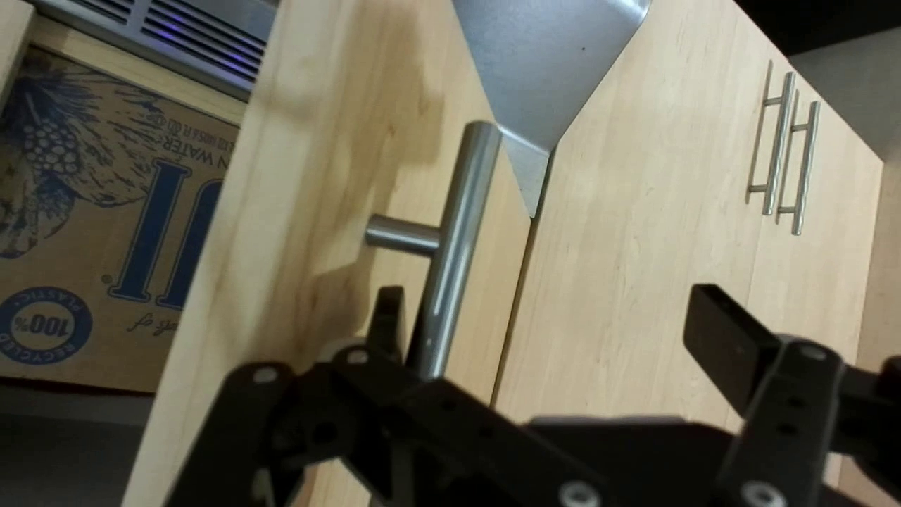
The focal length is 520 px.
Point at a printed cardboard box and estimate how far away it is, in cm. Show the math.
Position in the image: (141, 204)
Endpoints: (39, 380), (132, 83)
Apparent size = √((132 − 39)² + (380 − 83)²) = 311 px
True size ≈ 17.9 cm
Distance = focal length × true size ÷ apparent size = 520 × 17.9 ÷ 311 = 29.9 cm
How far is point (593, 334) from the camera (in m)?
0.515
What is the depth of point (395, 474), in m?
0.099
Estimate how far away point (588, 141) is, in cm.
50.4
